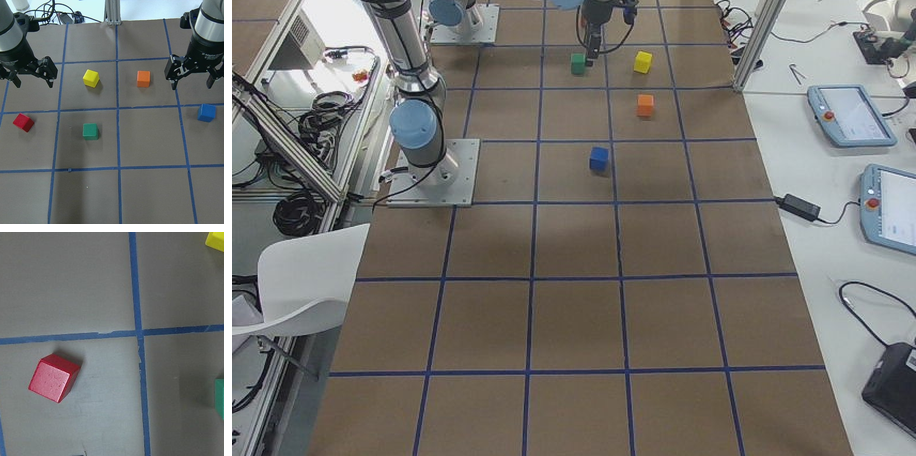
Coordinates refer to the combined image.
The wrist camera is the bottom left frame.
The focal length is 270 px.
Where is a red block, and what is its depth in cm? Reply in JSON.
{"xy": [54, 377], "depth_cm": 37.4}
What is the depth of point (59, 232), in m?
0.386
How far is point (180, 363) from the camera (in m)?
0.420
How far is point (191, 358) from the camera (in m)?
0.419
